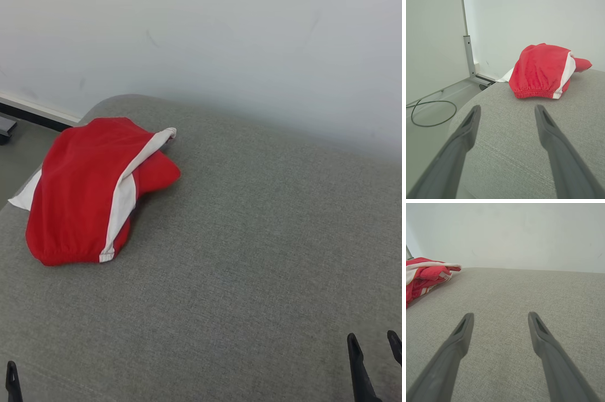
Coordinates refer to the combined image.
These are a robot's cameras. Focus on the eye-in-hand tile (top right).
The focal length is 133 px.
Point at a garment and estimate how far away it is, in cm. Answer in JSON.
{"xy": [541, 71], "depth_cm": 30.1}
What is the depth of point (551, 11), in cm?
63.2
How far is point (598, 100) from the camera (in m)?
0.306
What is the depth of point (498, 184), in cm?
21.9
